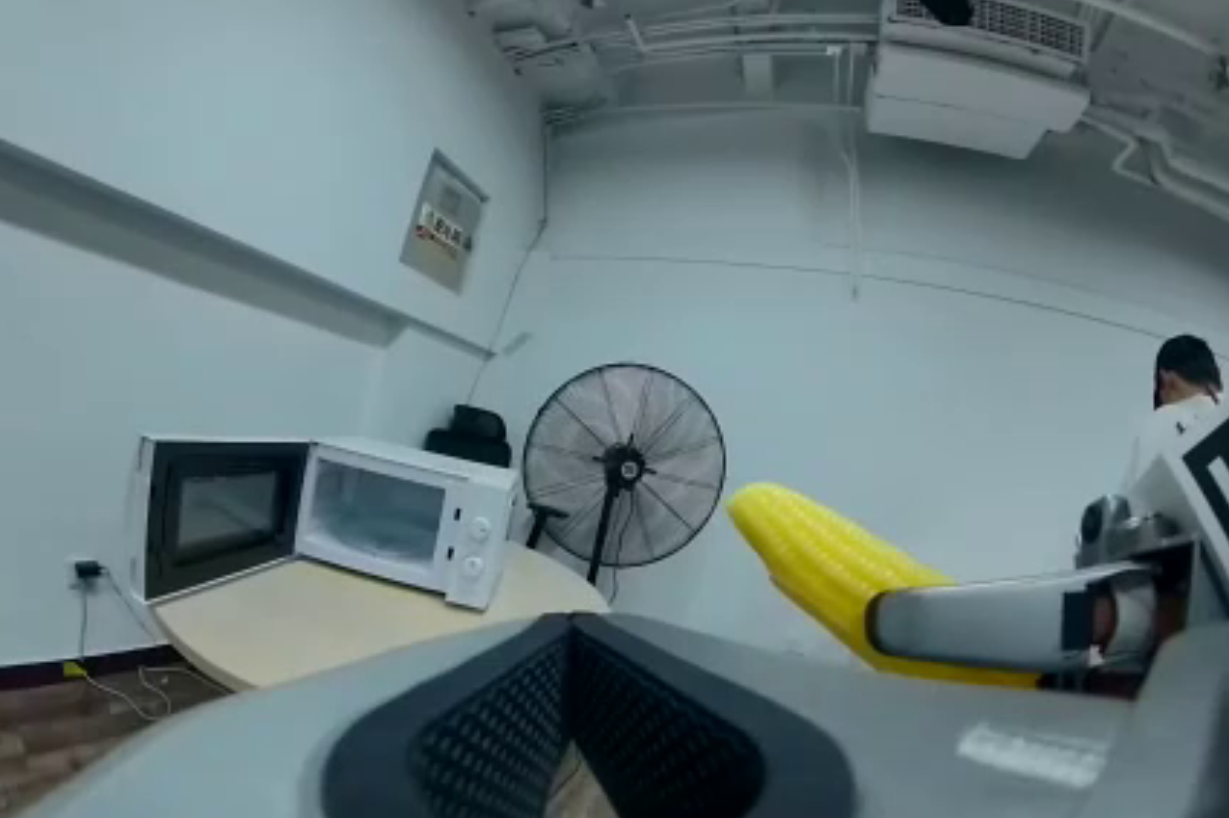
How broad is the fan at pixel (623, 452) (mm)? About 747 mm.
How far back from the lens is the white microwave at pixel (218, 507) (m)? About 0.602 m.
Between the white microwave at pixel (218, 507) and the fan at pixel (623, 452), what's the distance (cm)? About 133.0 cm.
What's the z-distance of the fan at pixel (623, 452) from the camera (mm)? About 1660 mm.
